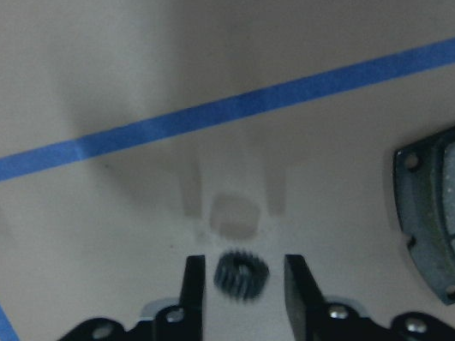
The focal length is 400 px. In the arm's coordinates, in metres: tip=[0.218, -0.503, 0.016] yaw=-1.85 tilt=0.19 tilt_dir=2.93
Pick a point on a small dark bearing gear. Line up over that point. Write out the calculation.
Small dark bearing gear: pixel (241, 277)
Where the gripper would land: (244, 279)
Error right in the picture ≈ -0.002 m
Error up in the picture ≈ 0.007 m
Picture right, in the arm's axes = (cos(yaw), sin(yaw)) = (cos(-1.85), sin(-1.85)) = (-0.276, -0.961)
Picture up, in the arm's axes = (-sin(yaw), cos(yaw)) = (0.961, -0.276)
Move = error right * picture right + error up * picture up = -0.002 * (-0.276, -0.961) + 0.007 * (0.961, -0.276) = (0.007, 0.000) m
Target = tip + move = (0.218, -0.503) + (0.007, 0.000) = (0.225, -0.503) m
Distance to move = sqrt(0.007^2 + 0.000^2) = 0.007 m
Lined up already (within 0.02 m)? 0.007 < 0.02, so yes
